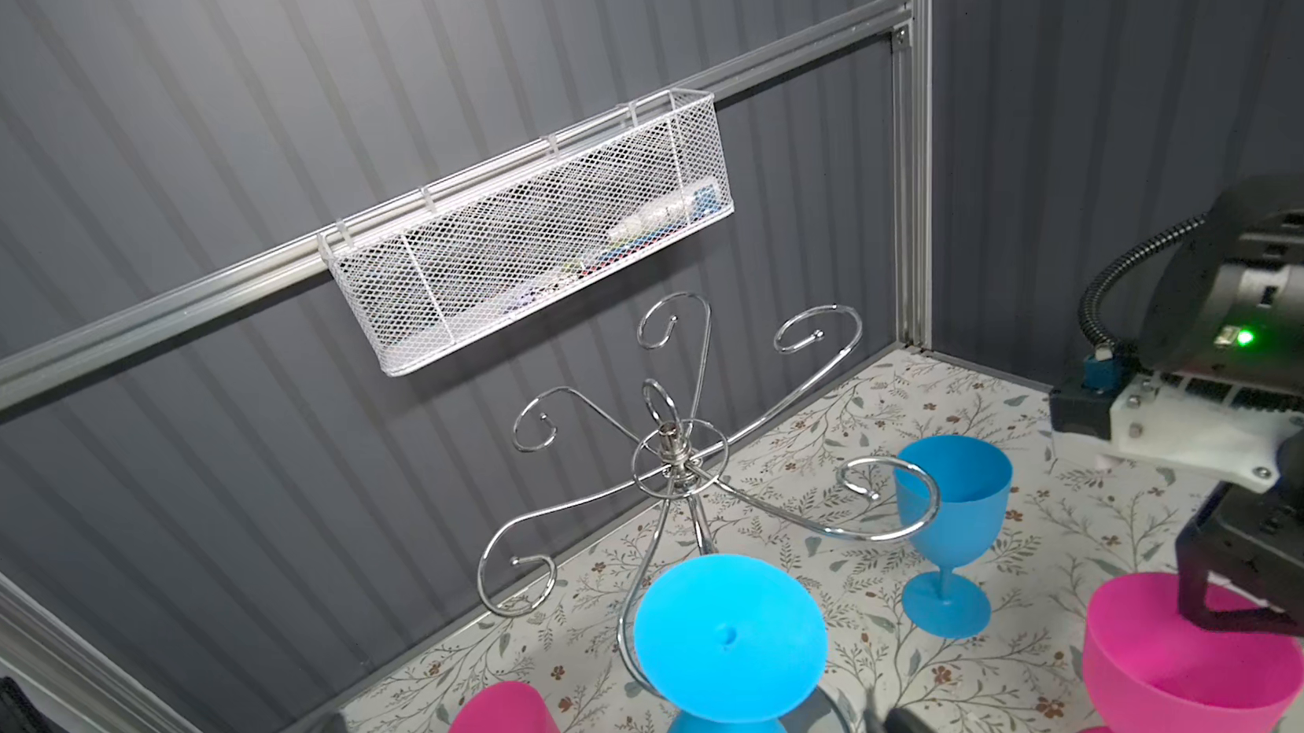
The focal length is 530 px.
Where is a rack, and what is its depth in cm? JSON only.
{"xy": [440, 278], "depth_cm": 45.8}
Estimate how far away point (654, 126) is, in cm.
49.4
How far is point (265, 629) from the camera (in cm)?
63.6
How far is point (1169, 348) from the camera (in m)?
0.219
